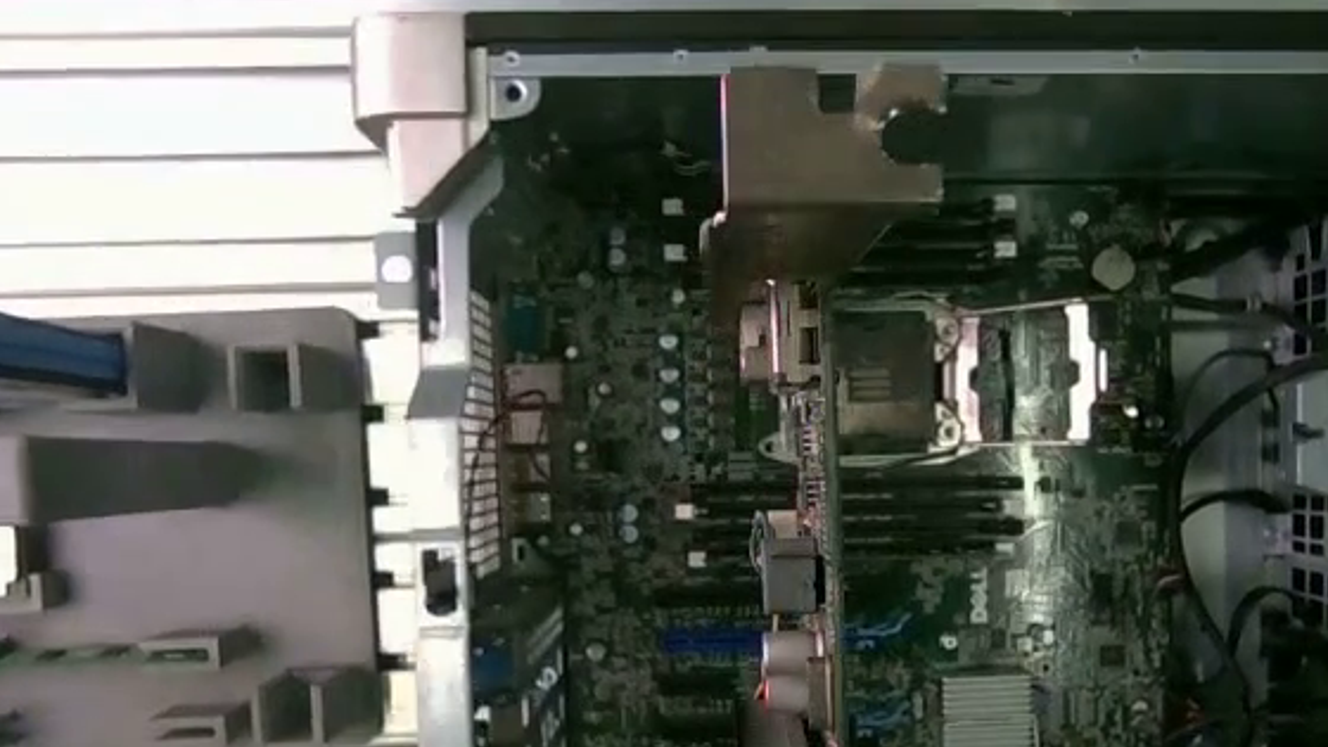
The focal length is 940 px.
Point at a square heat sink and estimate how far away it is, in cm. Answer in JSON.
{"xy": [987, 717], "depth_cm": 43.7}
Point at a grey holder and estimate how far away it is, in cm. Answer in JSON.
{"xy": [205, 539], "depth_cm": 43.8}
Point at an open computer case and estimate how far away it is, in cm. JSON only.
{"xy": [454, 399], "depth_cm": 28.2}
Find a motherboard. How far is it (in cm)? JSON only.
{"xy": [608, 465], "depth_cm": 42.8}
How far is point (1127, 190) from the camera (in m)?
0.430
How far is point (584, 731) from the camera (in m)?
0.436
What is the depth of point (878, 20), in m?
0.277
